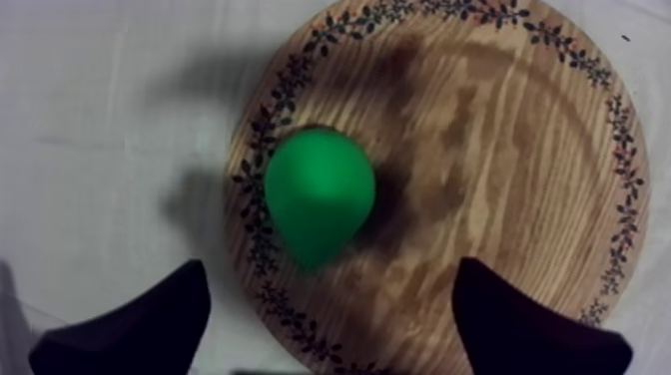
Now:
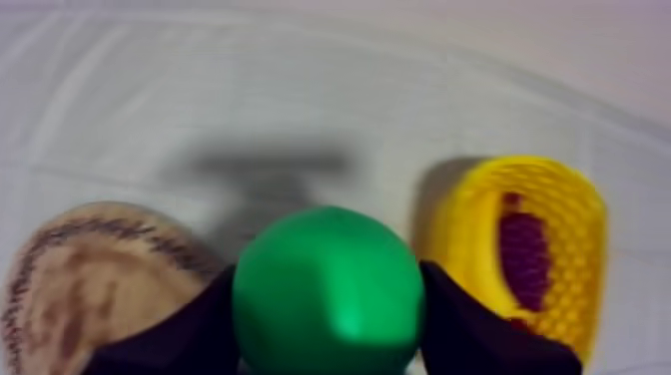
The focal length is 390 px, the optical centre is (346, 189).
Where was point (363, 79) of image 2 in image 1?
out of view
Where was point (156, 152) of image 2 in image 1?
out of view
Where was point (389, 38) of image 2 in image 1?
out of view
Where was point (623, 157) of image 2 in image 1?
out of view
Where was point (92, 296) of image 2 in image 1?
[427, 126]
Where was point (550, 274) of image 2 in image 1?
out of view
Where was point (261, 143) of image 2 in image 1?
out of view
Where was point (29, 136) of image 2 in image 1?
out of view
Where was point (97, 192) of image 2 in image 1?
out of view
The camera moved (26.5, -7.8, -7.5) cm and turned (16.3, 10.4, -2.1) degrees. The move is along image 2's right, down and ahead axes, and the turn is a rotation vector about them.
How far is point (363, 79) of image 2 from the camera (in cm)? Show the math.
Same point in image 1: out of view, so can't triangulate
Depth ≈ 40.6 cm
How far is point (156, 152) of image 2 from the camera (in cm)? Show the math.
Same point in image 1: out of view, so can't triangulate
Depth ≈ 35.9 cm
